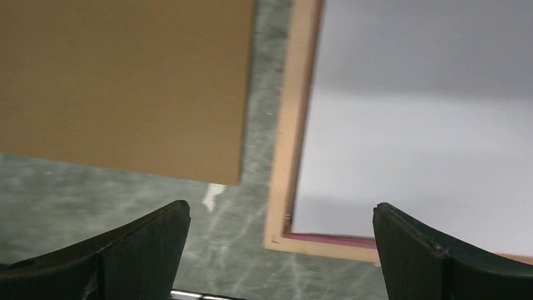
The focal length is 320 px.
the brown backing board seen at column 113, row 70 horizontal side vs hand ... left
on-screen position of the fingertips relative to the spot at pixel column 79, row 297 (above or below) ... above
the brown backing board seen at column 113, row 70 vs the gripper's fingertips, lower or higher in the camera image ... higher
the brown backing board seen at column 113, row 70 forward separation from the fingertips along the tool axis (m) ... 0.135
